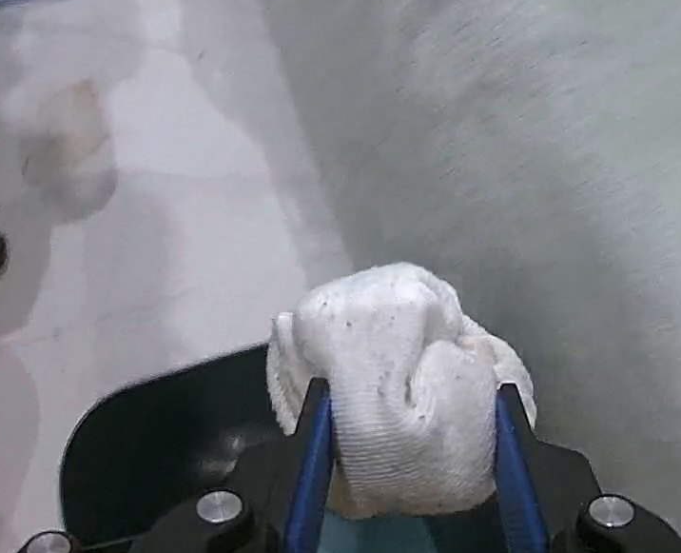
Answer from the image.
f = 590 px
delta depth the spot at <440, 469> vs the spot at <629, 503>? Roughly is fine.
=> 4cm.
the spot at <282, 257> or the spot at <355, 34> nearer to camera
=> The spot at <355, 34>.
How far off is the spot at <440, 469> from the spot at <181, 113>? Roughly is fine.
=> 67cm.
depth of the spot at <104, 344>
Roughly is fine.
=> 57cm.
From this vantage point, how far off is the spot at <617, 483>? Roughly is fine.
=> 19cm.
